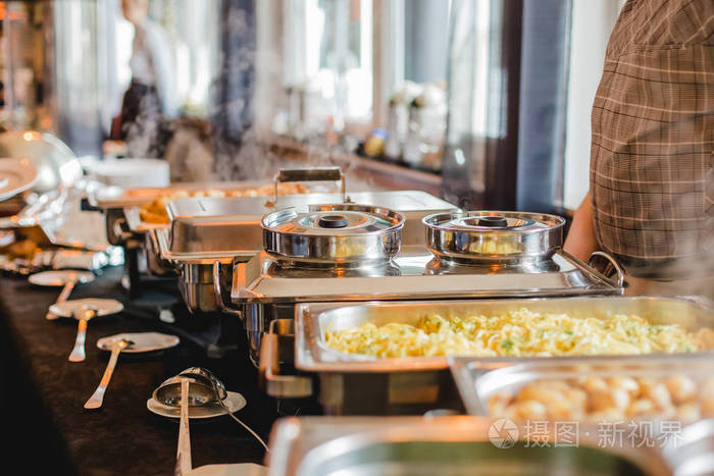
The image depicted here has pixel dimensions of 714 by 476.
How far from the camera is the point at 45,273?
8.55 feet

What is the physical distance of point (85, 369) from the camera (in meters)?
1.69

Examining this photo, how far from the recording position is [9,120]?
858cm

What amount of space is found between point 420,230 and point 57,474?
0.87 metres

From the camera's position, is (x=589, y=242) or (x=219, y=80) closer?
(x=589, y=242)

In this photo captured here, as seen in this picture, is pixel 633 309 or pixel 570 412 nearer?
pixel 570 412

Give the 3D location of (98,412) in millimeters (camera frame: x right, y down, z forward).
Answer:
(-483, 326, 1445)

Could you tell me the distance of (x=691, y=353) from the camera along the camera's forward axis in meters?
0.98

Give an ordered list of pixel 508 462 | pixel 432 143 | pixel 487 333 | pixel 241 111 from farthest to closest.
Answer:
1. pixel 241 111
2. pixel 432 143
3. pixel 487 333
4. pixel 508 462

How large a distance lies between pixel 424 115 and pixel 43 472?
2.50m

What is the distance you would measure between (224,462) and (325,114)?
3.92 m

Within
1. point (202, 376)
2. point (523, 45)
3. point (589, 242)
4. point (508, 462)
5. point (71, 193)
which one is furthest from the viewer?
point (71, 193)

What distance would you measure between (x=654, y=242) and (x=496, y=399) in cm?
85

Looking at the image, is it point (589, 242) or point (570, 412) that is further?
point (589, 242)

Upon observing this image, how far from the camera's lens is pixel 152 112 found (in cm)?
557

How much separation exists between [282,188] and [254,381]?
944 millimetres

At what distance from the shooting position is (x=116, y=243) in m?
2.31

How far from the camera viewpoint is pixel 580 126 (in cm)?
247

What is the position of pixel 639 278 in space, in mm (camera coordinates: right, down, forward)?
(611, 88, 1677)

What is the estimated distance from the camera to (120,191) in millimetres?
2480

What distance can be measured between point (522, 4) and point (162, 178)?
155 cm

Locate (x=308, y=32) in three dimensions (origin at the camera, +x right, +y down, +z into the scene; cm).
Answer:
(-35, -147, 554)

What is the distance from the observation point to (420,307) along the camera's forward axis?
3.97ft
